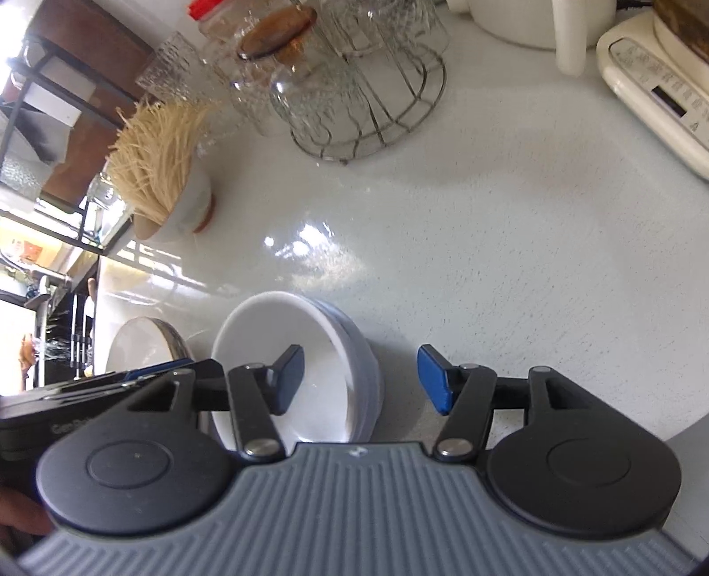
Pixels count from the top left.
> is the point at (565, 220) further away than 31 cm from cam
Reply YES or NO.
NO
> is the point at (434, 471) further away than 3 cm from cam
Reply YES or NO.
YES
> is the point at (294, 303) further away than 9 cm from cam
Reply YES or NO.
YES
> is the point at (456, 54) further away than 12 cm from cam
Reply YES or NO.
YES
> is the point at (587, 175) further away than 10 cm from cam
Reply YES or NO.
YES
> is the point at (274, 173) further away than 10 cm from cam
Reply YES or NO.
YES
